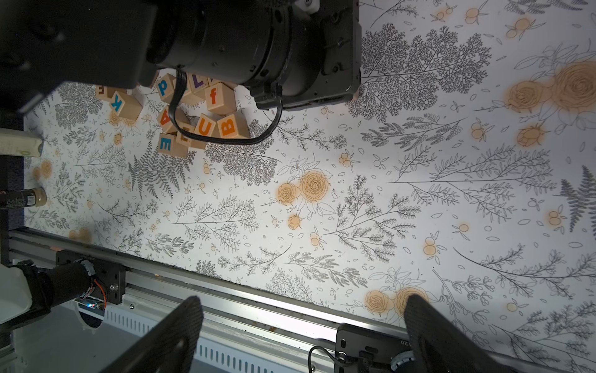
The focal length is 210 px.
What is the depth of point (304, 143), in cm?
28.4
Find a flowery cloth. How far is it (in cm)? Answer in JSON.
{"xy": [425, 189], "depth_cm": 24.3}
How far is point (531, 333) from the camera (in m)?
0.218
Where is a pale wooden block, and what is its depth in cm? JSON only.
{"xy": [232, 126], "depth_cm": 28.3}
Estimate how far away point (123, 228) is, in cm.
39.2
